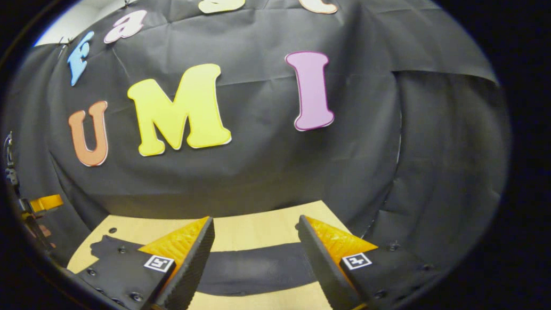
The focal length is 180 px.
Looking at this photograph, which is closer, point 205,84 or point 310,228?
point 310,228

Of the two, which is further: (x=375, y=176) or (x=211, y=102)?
(x=375, y=176)

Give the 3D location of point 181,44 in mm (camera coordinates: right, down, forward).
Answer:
(-320, -454, 421)

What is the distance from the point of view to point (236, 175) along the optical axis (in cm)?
57.4

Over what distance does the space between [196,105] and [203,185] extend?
317 mm

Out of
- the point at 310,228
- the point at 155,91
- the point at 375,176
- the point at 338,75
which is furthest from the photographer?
the point at 375,176

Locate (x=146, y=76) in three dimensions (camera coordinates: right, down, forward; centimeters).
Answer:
(-45.4, -32.1, 42.0)

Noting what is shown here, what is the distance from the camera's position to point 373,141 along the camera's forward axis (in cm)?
64.3

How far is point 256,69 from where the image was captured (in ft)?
1.624

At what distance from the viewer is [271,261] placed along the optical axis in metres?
0.405

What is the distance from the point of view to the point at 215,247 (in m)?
0.485

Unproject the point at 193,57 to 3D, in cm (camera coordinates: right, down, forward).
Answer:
(-27.0, -37.9, 44.4)

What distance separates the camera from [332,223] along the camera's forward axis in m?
0.558

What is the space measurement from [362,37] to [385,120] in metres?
0.445

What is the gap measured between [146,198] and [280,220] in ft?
1.821

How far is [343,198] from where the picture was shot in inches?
27.94

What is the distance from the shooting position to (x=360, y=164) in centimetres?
67.0

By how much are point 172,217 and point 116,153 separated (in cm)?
40.3

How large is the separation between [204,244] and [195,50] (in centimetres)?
63.1

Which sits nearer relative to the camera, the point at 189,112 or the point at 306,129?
the point at 189,112

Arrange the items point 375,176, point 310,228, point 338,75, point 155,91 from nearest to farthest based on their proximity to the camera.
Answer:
point 310,228, point 155,91, point 338,75, point 375,176

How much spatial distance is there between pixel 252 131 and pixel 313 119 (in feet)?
0.690

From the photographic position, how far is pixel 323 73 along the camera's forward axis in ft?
1.740
